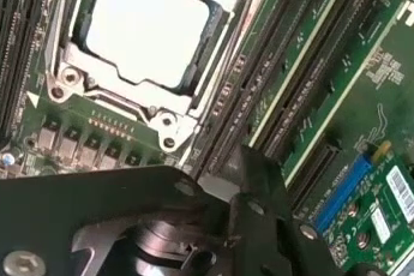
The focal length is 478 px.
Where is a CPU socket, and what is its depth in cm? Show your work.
Pixel: (153, 22)
Edges: (54, 10), (239, 45)
Span in the image = sqrt((239 - 54)^2 + (45 - 10)^2) = 188 px
True span: about 7.9 cm
Distance = focal length * true span / span in the image = 478 * 7.9 / 188 = 20.1 cm
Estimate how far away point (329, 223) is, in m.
0.23
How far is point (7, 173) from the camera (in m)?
0.24
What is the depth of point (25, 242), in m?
0.08
